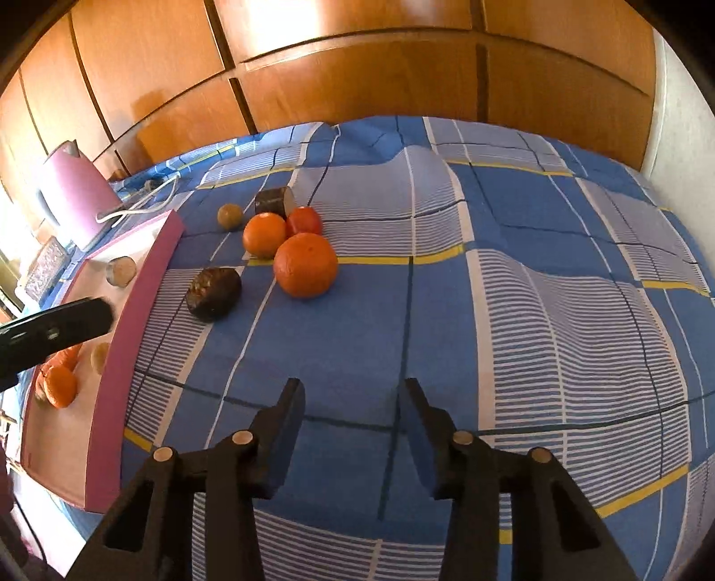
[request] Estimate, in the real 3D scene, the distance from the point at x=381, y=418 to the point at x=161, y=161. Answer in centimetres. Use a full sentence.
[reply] The distance of the point at x=381, y=418 from the point at x=161, y=161 is about 64.7 centimetres.
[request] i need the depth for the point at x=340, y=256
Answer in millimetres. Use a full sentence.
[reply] Relative to the camera, the point at x=340, y=256 sits at a depth of 191 millimetres.
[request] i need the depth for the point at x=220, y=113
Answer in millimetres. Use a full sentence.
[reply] The distance from the camera to the point at x=220, y=113 is 355 millimetres.
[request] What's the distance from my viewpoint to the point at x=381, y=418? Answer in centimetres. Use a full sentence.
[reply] Measured from the camera, the point at x=381, y=418 is 11.8 centimetres away.
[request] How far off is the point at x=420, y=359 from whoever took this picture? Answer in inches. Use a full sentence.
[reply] The range from the camera to the point at x=420, y=359 is 5.2 inches.
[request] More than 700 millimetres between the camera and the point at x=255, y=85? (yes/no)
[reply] no
